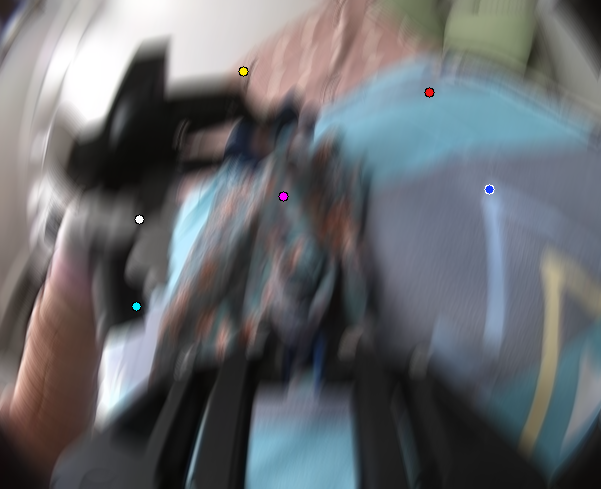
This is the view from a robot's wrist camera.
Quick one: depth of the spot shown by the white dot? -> ~11.9 centimetres
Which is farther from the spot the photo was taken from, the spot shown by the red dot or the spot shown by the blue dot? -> the spot shown by the red dot
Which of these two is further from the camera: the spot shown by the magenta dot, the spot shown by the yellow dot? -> the spot shown by the yellow dot
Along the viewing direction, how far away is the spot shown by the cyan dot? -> ~11.7 centimetres
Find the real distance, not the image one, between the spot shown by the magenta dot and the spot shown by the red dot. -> ~35.3 centimetres
